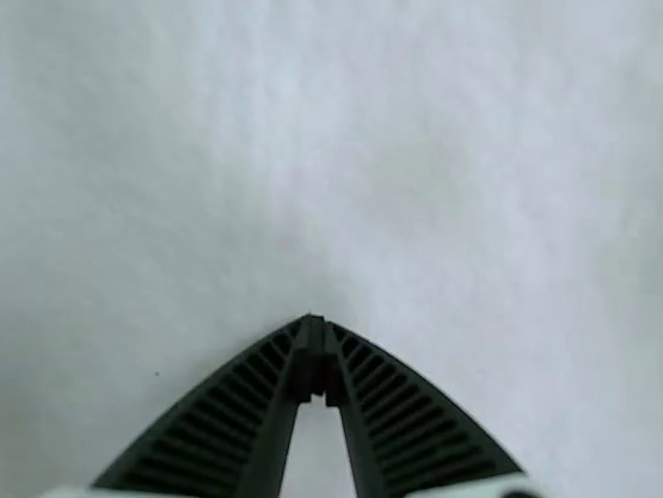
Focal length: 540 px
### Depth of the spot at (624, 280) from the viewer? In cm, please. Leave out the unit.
11.8

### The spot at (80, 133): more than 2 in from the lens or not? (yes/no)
yes

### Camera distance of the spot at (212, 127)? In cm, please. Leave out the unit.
12.8

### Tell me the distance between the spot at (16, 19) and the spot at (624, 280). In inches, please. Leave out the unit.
6.1

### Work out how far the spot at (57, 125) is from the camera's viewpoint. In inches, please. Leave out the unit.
5.2

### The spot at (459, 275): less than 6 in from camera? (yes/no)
yes

